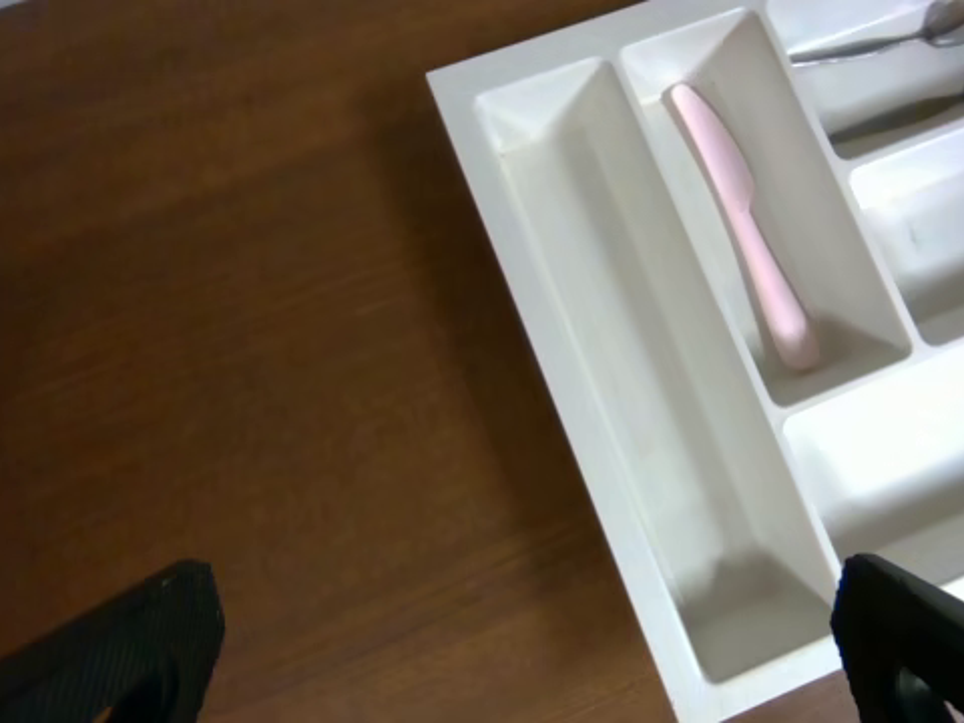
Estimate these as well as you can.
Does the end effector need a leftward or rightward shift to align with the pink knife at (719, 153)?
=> Right
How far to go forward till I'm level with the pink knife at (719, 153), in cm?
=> Approximately 31.5 cm
